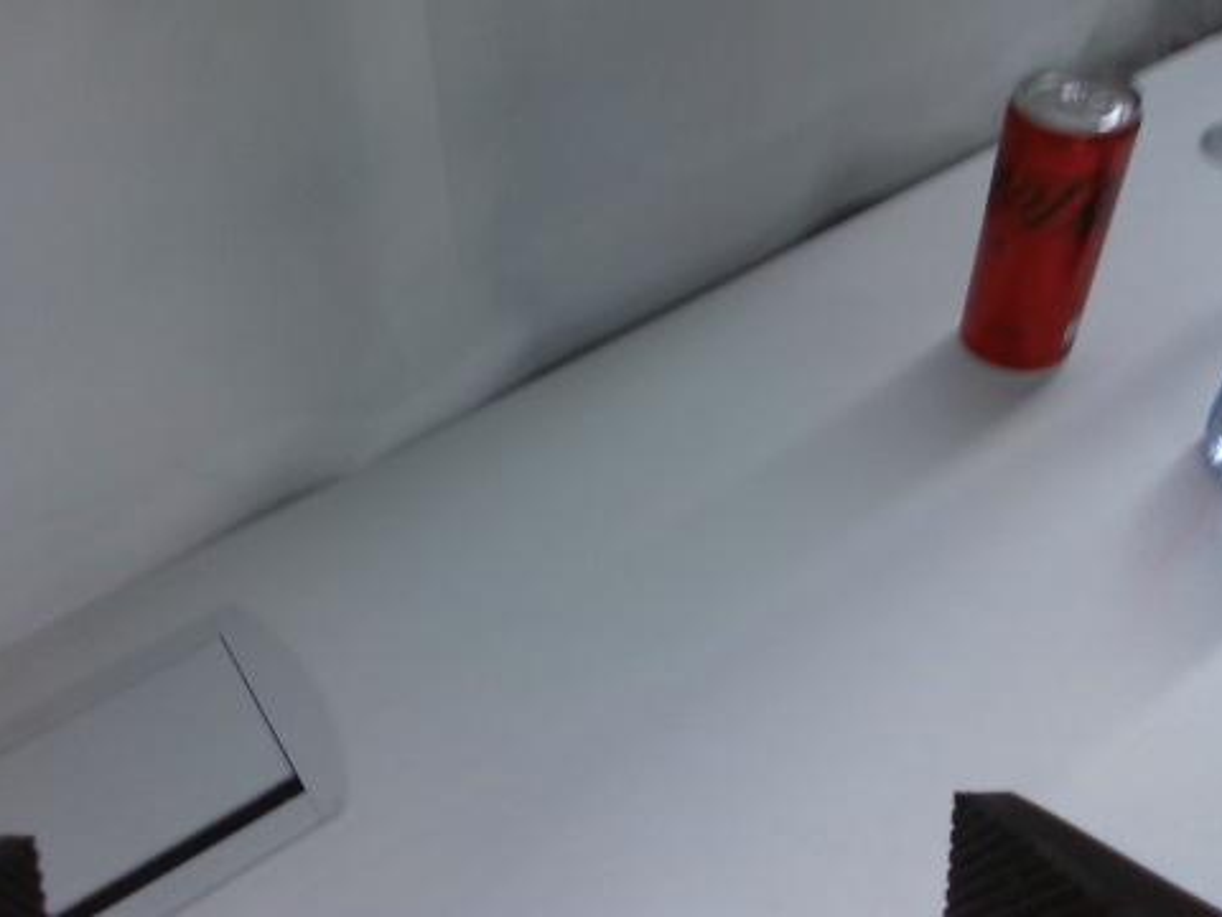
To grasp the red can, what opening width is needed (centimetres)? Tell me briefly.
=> Just about 5.0 centimetres.
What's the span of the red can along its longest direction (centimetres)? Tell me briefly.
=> About 13.4 centimetres.
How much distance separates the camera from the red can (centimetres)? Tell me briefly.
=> Estimated at 47.4 centimetres.
